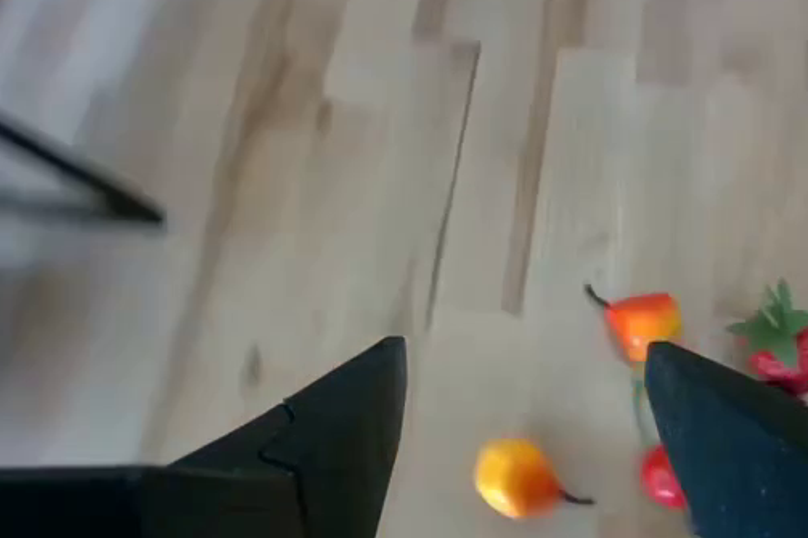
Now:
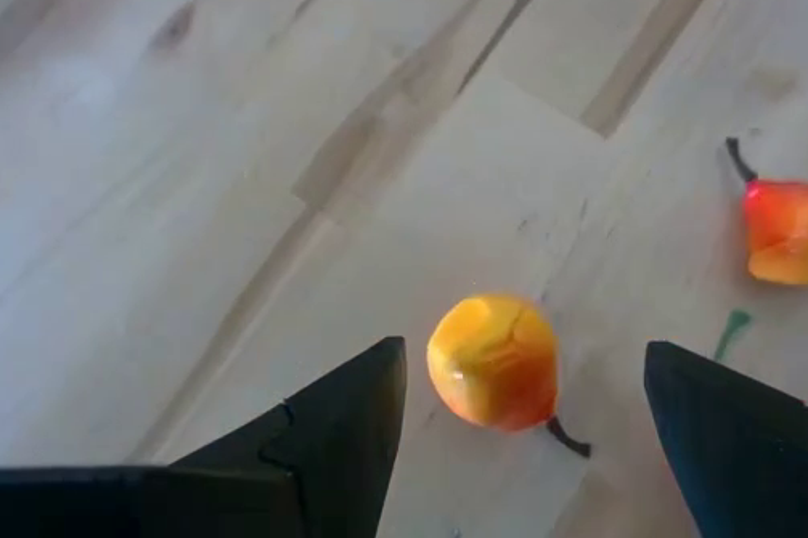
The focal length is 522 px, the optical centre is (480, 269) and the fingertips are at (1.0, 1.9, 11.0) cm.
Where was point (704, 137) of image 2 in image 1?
[572, 287]
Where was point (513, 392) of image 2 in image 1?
[532, 494]
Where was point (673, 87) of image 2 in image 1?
[543, 267]
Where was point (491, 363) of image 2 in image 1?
[512, 483]
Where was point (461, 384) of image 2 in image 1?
[503, 501]
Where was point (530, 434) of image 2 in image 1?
[556, 507]
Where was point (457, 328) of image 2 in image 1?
[486, 472]
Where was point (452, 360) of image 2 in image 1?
[492, 489]
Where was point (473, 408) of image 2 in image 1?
[514, 511]
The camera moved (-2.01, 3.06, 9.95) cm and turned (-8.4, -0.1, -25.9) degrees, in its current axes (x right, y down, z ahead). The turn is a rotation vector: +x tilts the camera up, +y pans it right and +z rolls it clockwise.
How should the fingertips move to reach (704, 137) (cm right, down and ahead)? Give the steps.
In image 1: (572, 287)
Lens distortion: small
Without the rotation = (572, 287) rotated by (8.4, 0.1, 25.9) degrees = (573, 252)
Parallax in x = 573 - 704 = -131 px
Pixels from centre = 573 - 480 = 93 px
Depth = (focal length × move right - pixels from centre × move ahead) / parallax = (522 × (-2.01) - 93 × 9.95) / (-131) = (-1049.22 - 925.35) / (-131) = -1974.57 / (-131) = 15.1 cm
Right of the camera = (x - centre x) × depth / focal length = (704 - 480) × 15.1 / 522 = 6.5 cm
Down from the camera = (y - centre y) × depth / focal length = (137 - 269) × 15.1 / 522 = -3.8 cm
From the fingertips = (right, down, depth) - fingertips = (6.5, -3.8, 15.1) - (1.0, 1.9, 11.0) = (5.5, -5.7, 4.1) cm
Between the fingers? no
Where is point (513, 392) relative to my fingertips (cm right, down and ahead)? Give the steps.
In image 1: (532, 494)
Lens distortion: small
Without the rotation = (532, 494) rotated by (8.4, 0.1, 25.9) degrees = (448, 411)
Parallax in x = 448 - 513 = -65 px
Pixels from centre = 448 - 480 = -32 px
Depth = (focal length × move right - pixels from centre × move ahead) / parallax = (522 × (-2.01) - (-32) × 9.95) / (-65) = (-1049.22 - (-318.4)) / (-65) = -730.82 / (-65) = 11.2 cm
Right of the camera = (x - centre x) × depth / focal length = (513 - 480) × 11.2 / 522 = 0.7 cm
Down from the camera = (y - centre y) × depth / focal length = (392 - 269) × 11.2 / 522 = 2.6 cm
From the fingertips = (right, down, depth) - fingertips = (0.7, 2.6, 11.2) - (1.0, 1.9, 11.0) = (-0.3, 0.7, 0.2) cm
Between the fingers? yes
